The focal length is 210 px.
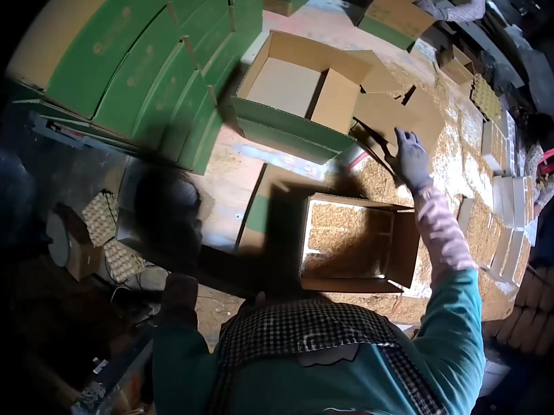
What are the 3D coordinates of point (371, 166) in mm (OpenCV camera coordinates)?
(293, -128, 608)

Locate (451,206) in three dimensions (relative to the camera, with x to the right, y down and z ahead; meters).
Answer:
(0.676, -0.003, 0.625)

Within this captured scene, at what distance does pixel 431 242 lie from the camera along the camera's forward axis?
0.310m

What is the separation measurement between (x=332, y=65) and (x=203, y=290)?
1.414 metres

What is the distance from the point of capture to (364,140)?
1.889 ft

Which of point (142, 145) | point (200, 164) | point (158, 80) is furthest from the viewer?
point (200, 164)

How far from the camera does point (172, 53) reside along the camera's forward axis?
24.9 centimetres

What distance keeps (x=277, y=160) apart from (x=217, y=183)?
18.8 centimetres

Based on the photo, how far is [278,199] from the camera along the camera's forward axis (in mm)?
560

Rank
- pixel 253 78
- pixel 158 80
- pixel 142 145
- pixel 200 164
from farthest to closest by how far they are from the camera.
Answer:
1. pixel 200 164
2. pixel 253 78
3. pixel 142 145
4. pixel 158 80

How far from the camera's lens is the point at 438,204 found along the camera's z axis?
11.86 inches

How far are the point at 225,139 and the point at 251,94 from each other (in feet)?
0.660

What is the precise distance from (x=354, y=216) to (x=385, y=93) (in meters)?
0.464

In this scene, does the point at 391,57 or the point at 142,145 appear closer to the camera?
the point at 142,145

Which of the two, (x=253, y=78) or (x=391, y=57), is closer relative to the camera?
(x=253, y=78)

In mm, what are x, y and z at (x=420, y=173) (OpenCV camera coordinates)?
(274, -66, 338)

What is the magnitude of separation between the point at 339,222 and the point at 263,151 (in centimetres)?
29.9

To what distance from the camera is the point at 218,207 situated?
59.9 cm

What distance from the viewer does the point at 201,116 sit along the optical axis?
0.456 m

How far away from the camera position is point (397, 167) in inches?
14.80

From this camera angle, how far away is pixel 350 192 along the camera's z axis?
59.8 centimetres

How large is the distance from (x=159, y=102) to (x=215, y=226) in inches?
15.50

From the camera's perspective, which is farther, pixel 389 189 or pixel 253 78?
pixel 389 189
